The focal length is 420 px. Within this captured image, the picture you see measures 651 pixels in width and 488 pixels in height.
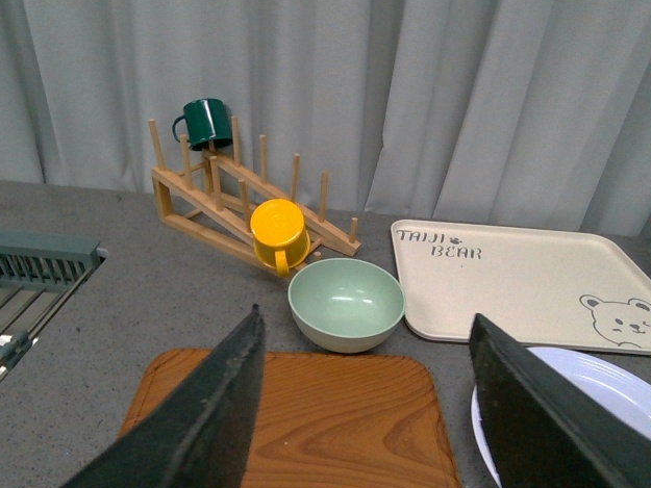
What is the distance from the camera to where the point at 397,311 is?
48.1 cm

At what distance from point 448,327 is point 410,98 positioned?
1.137 ft

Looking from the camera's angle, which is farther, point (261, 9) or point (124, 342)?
point (261, 9)

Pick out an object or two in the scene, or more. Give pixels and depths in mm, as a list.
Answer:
- wooden board (304, 421): 391 mm

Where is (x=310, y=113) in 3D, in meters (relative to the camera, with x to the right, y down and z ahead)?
(-0.024, -0.212, 0.680)

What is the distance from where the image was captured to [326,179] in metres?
0.625

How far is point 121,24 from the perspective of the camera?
0.649m

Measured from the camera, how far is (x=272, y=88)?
2.184 feet

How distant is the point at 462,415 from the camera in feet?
1.377

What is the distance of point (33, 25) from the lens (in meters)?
0.634

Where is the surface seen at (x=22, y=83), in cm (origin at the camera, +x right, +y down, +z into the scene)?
(-52.0, -27.5, 71.1)

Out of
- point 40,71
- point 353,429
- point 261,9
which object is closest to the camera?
point 353,429

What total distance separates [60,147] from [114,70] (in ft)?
0.598

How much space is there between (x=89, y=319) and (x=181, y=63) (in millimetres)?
416

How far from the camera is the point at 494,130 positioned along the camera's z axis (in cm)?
65.0

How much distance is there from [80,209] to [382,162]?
1.757 ft

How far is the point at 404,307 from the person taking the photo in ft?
1.551

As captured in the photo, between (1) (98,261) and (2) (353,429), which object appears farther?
(1) (98,261)
